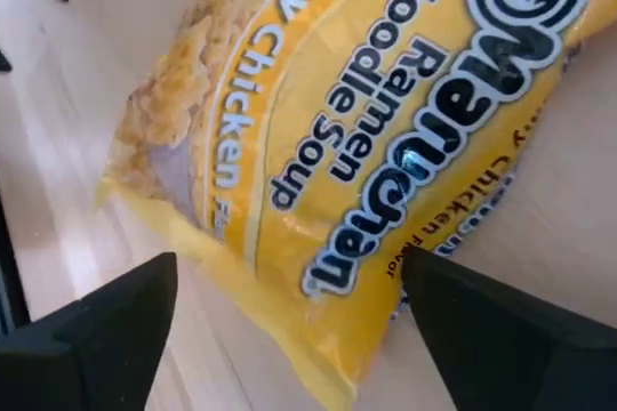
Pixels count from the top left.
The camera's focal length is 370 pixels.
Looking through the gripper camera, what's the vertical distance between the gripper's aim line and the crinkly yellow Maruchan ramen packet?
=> That's 1.7in up, gripper frame.
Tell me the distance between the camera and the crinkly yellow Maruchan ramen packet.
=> It's about 3.6in away.
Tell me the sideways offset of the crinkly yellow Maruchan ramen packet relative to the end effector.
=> It comes to 0.3in to the right.
